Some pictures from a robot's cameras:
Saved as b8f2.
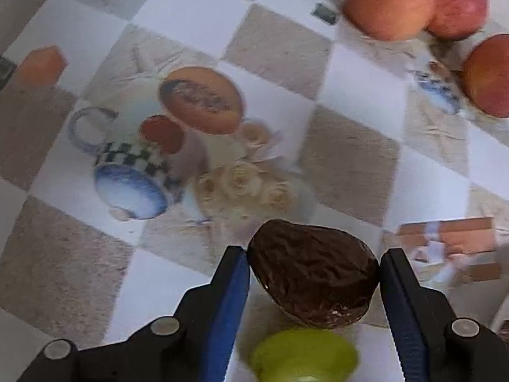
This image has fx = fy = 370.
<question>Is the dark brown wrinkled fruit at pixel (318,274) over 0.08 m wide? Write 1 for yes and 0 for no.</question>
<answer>0</answer>
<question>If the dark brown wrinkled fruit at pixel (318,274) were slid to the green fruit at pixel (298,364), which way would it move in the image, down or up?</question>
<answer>down</answer>
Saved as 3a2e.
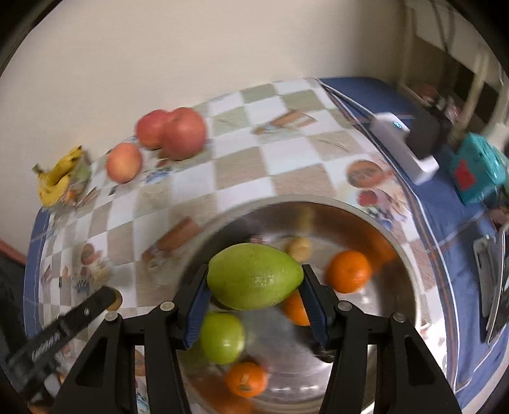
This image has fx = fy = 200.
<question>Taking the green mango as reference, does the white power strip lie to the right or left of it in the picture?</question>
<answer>right</answer>
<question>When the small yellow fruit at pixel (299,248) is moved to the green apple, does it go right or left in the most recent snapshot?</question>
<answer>left</answer>
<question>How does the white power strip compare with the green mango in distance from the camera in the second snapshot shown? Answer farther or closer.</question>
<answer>farther</answer>
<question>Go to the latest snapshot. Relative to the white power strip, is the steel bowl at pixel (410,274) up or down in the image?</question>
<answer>down</answer>
